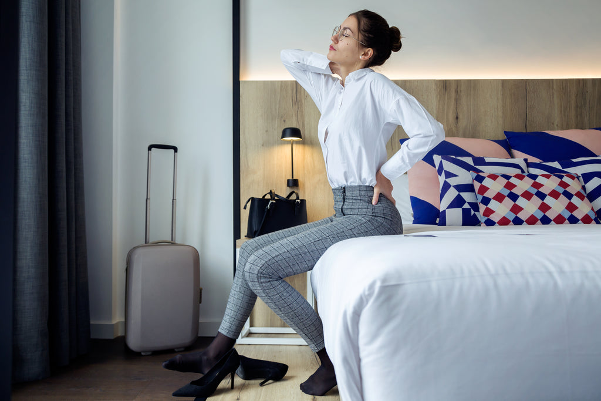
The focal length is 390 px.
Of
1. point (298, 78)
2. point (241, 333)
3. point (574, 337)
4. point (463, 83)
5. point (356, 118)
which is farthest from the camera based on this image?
point (463, 83)

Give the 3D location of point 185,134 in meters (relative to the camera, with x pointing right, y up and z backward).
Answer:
(-0.79, 0.45, -2.65)

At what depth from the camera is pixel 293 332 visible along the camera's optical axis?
89.8 inches

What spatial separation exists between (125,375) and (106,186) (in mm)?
1219

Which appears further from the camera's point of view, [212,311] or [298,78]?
[212,311]

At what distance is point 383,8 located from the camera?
8.62 feet

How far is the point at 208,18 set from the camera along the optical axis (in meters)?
2.65

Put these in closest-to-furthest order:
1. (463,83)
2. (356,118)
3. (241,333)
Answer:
(356,118)
(241,333)
(463,83)

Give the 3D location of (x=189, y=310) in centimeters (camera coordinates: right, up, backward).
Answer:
(-64, -63, -224)

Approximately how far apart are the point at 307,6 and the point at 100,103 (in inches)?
60.0

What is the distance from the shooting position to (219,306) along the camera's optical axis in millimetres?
2604

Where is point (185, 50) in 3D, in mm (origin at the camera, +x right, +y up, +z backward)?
(-785, 1028, -2658)

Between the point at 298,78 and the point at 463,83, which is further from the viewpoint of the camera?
the point at 463,83

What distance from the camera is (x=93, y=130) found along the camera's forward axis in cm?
254

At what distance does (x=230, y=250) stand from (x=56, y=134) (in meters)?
1.21

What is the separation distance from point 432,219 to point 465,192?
0.21 meters

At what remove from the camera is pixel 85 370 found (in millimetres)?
1938

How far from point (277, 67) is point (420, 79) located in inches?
38.2

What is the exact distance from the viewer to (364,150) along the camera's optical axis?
55.6 inches

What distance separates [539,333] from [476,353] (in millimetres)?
107

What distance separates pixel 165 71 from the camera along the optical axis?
2654 mm

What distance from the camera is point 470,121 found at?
254cm

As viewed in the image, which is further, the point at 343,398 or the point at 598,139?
the point at 598,139
